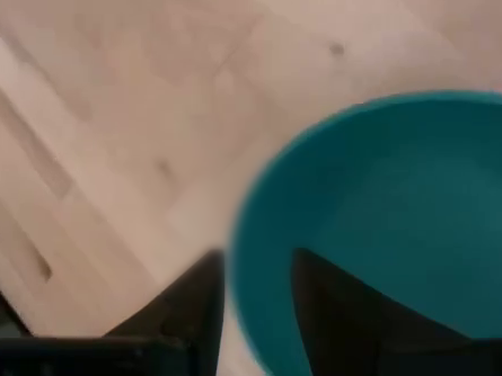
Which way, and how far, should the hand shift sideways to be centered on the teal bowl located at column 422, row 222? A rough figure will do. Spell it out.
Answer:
Eighty-eight millimetres right
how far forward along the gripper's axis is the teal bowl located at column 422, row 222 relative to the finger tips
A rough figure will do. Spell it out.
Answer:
Sixty-eight millimetres
